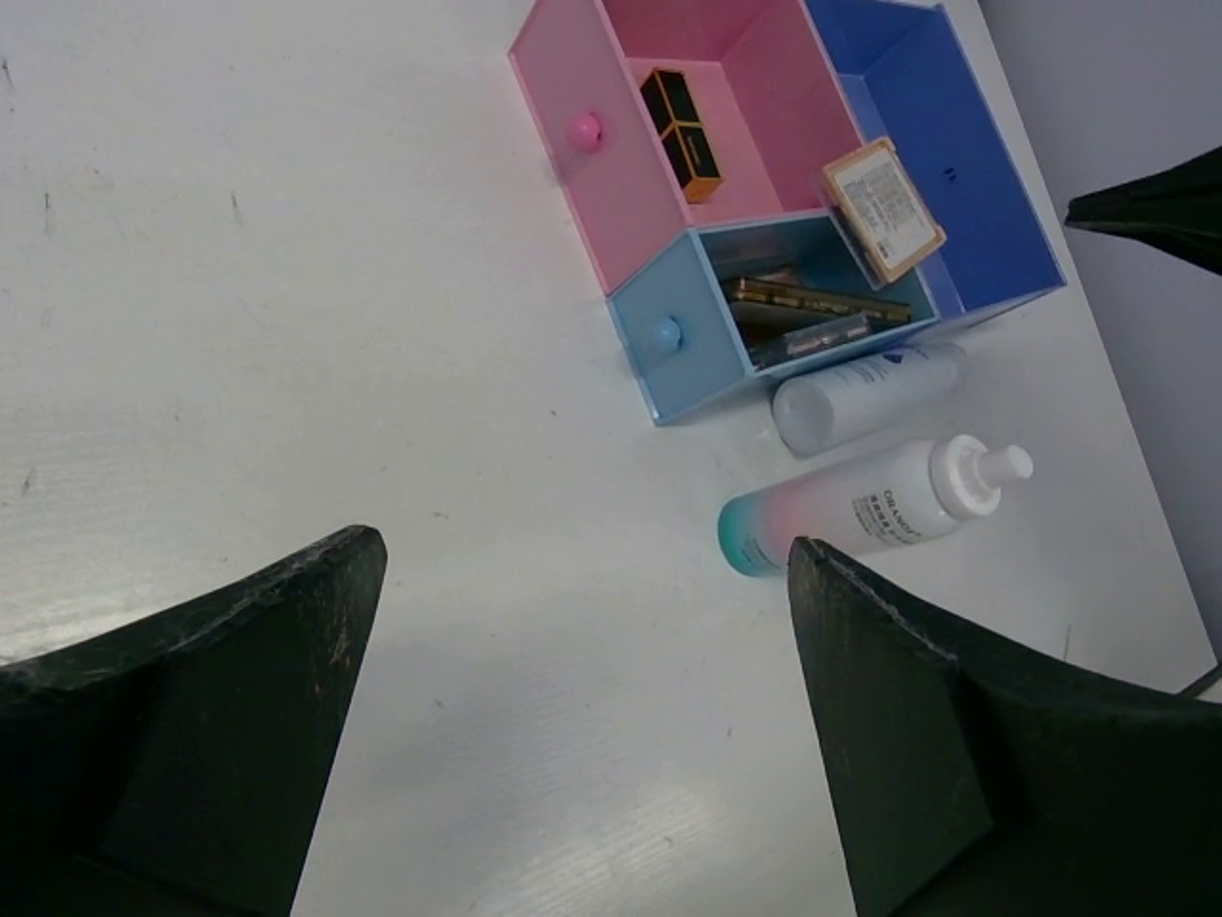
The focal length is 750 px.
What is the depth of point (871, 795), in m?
0.102
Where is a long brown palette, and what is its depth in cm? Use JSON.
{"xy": [821, 306], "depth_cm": 38.6}
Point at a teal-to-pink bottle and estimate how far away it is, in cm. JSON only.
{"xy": [869, 512], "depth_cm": 31.6}
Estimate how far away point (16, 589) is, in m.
0.240
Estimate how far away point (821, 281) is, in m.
0.477
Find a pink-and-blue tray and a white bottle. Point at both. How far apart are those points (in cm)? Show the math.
Pink-and-blue tray: at (984, 249), depth ≈ 55.5 cm
White bottle: at (860, 396), depth ≈ 42.3 cm
Difference across the image ≈ 18.4 cm
Depth difference = 55.5 - 42.3 = 13.2 cm
Distance = sqrt(difference across the image^2 + depth difference^2) = sqrt(18.4^2 + 13.2^2) = 22.6 cm
